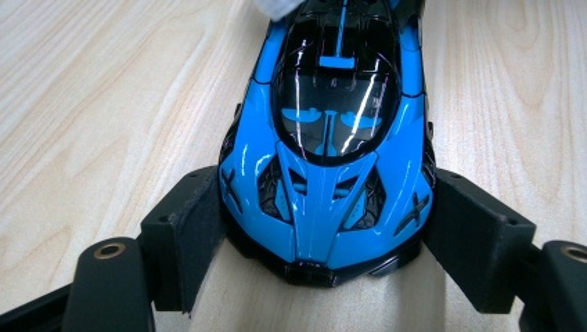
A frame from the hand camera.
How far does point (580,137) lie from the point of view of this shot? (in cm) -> 11.9 cm
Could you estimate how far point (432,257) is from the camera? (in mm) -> 99 mm
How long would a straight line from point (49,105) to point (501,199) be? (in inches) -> 7.8 in
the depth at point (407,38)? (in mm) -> 103 mm
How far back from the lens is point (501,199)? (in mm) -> 108 mm
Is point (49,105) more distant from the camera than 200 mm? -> No
